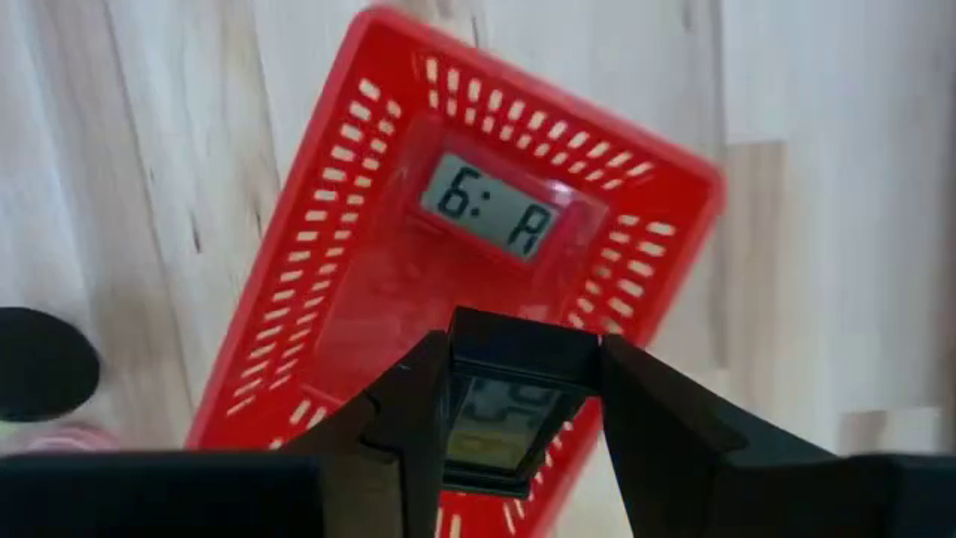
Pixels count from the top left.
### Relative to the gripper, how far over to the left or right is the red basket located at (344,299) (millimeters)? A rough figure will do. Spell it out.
Left sixty-five millimetres

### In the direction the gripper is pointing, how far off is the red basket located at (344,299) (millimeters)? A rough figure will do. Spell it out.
Eighty-four millimetres

